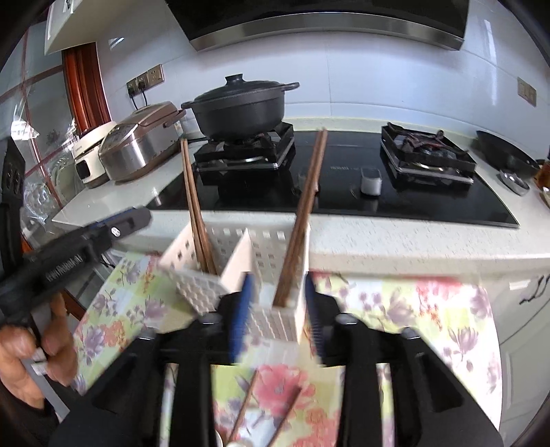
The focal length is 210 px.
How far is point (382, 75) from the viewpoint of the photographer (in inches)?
20.20

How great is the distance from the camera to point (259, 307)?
0.195 m

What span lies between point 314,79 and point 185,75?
521mm

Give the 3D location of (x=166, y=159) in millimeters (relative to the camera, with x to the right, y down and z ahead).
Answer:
(-400, -249, 672)

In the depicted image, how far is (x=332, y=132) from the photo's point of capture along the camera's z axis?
629mm

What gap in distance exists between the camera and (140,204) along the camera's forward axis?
0.438 m

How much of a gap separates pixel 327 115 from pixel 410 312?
2.214ft

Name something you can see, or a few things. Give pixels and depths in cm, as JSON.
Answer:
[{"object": "cloth", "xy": [429, 309], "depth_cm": 25.0}]

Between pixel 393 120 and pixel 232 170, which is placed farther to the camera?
pixel 393 120

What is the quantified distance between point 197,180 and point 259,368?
40.4 centimetres

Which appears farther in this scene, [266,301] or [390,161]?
[390,161]

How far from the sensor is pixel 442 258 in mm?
213

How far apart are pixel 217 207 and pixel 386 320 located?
1.081 ft

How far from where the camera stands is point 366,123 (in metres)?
0.630

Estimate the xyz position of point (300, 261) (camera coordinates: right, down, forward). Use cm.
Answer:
(2.5, 3.6, 22.0)

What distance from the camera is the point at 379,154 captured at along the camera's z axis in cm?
46.2

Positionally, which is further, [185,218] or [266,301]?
[185,218]

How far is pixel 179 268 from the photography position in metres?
0.227
